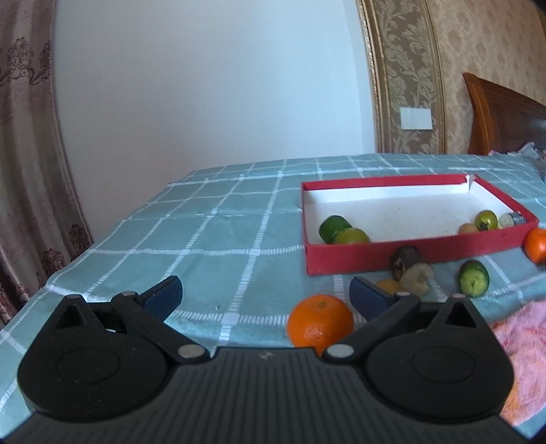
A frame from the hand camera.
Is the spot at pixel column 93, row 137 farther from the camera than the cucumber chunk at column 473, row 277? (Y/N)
Y
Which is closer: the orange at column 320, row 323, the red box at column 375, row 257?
The orange
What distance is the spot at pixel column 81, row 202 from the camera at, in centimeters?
86.2 centimeters
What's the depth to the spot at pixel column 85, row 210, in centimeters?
87.8 centimeters
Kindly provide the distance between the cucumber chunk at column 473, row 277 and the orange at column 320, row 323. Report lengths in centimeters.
14.1 centimeters
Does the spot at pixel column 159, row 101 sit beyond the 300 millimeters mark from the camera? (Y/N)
Y
